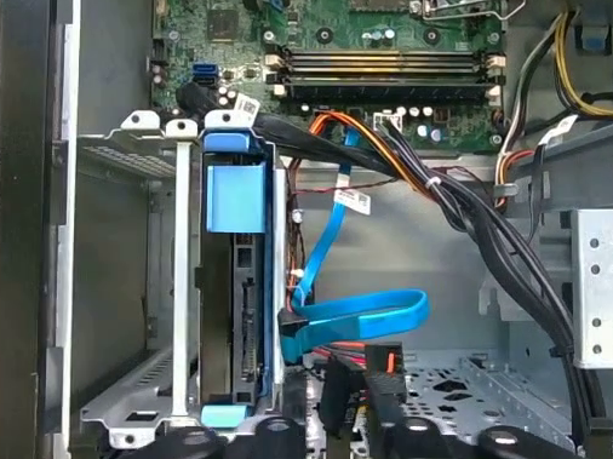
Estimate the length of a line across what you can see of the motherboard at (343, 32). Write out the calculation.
Physical size ≈ 24.3 cm
Endpoints: (154, 32), (502, 32)
Apparent size = 502 − 154 = 348 px
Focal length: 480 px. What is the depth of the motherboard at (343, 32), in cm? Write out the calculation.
Depth = focal length × physical size / apparent size = 480 × 24.3 / 348 = 33.5 cm
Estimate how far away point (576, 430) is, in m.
0.198
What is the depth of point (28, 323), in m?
0.169
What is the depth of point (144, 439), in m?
0.183
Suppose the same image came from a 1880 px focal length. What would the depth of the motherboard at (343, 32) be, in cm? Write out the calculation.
Depth = focal length × physical size / apparent size = 1880 × 24.3 / 348 = 131.3 cm
